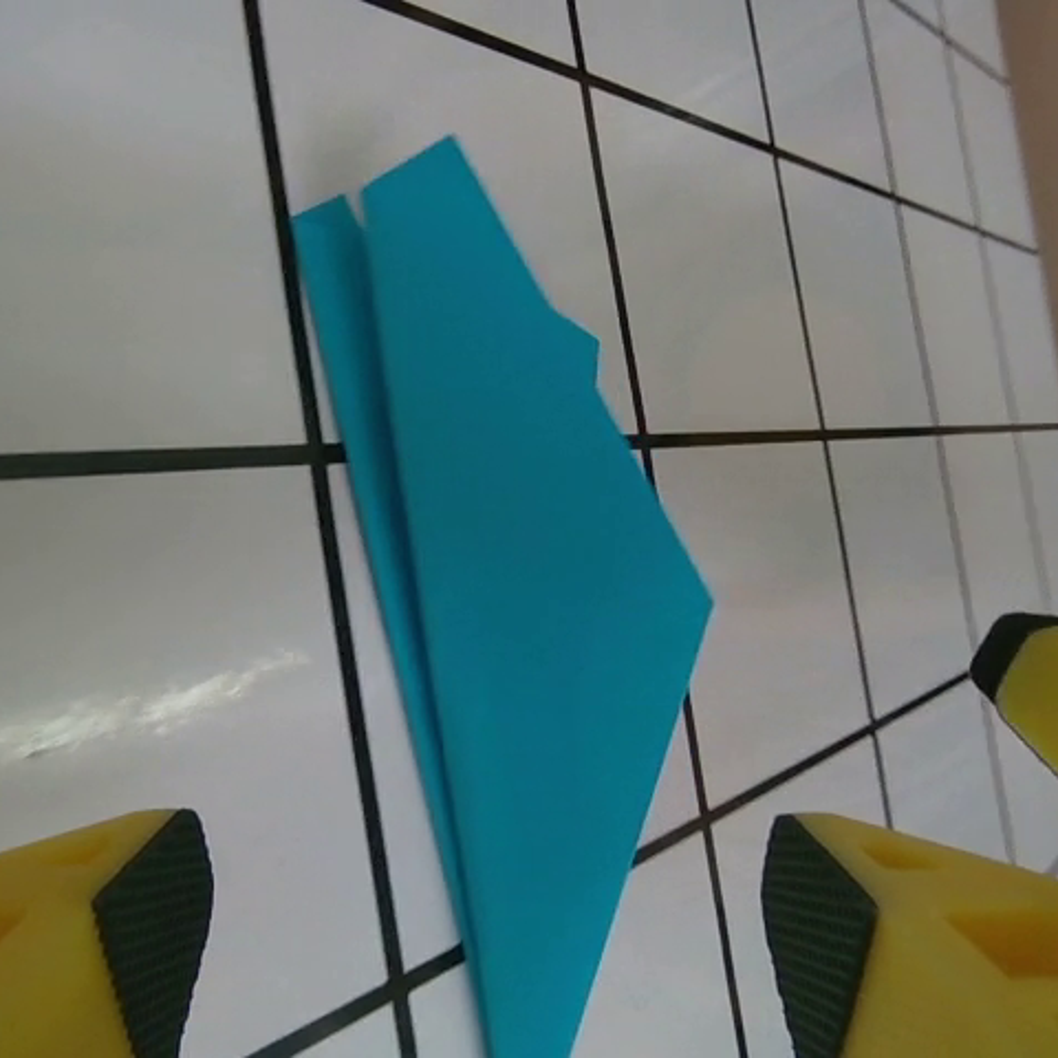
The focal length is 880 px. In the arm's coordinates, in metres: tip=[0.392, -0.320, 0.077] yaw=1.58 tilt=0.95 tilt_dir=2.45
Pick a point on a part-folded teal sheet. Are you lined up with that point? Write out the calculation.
Part-folded teal sheet: pixel (538, 589)
Spot straight below the gripper: (212, 806)
Offset right in the image ≈ 0.056 m
Offset up in the image ≈ 0.038 m
Image right, in the arm's axes = (cos(yaw), sin(yaw)) = (cos(1.58), sin(1.58)) = (-0.009, 1.000)
Image up, in the arm's axes = (-sin(yaw), cos(yaw)) = (-1.000, -0.009)
Move = offset right · image right + offset up · image up = 0.056 · (-0.009, 1.000) + 0.038 · (-1.000, -0.009) = (-0.039, 0.056) m
New position = tip + move = (0.392, -0.320) + (-0.039, 0.056) = (0.353, -0.264) m
Length of the move = √((-0.039)² + 0.056²) = 0.068 m
Lined up (within 0.02 m)? 0.068 ≥ 0.02, so no
